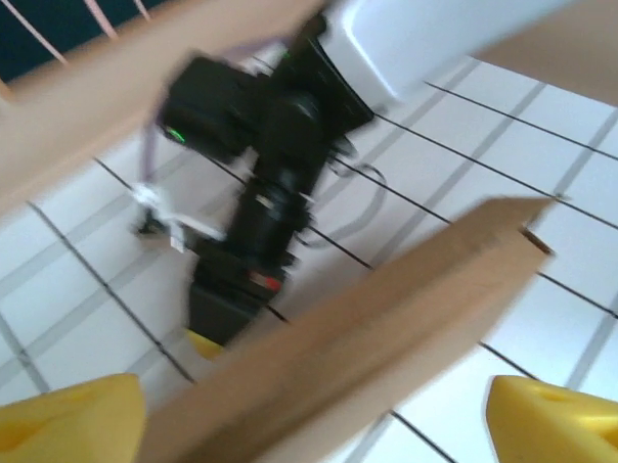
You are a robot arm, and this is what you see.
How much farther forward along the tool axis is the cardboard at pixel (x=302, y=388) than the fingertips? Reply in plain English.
Around 7.1cm to go.
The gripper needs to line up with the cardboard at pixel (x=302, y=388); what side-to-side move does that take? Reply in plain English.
Looks like 0.5cm to the left.
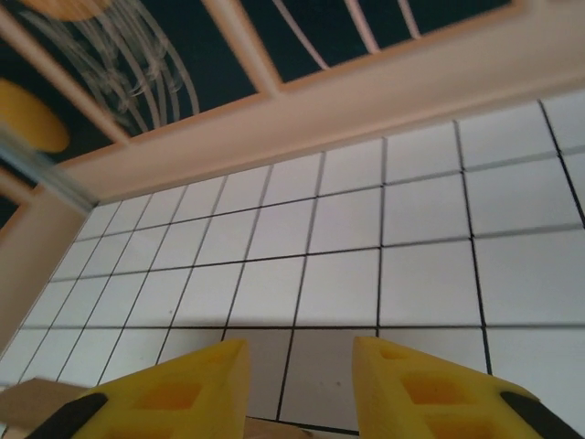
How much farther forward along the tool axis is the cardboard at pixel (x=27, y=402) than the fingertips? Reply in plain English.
Around 12.7cm to go.
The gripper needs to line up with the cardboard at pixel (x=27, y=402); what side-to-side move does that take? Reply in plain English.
Looks like 21.8cm to the left.
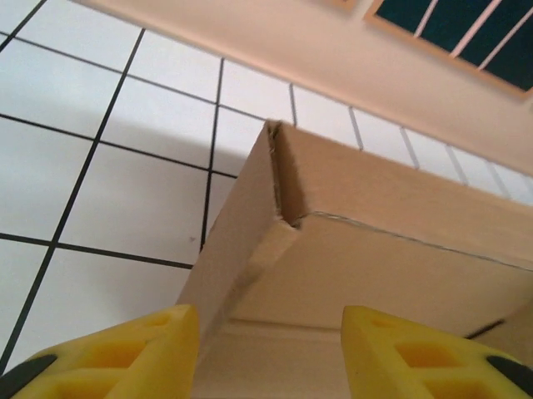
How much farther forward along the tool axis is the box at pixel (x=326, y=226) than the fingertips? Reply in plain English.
Around 1.4cm to go.
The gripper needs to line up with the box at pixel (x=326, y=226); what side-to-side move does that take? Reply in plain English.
Looks like 1.7cm to the right.
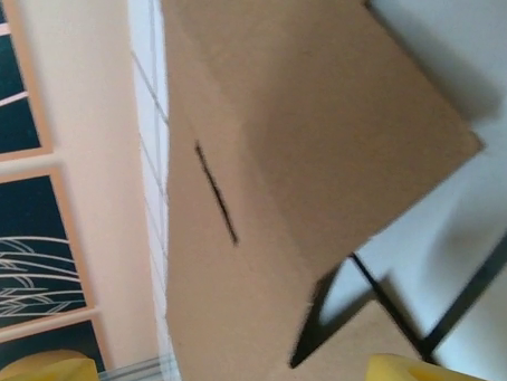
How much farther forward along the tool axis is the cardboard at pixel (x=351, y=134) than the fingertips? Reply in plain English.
Around 4.9cm to go.
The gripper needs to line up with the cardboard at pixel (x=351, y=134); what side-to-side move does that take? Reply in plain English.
Looks like 3.3cm to the right.
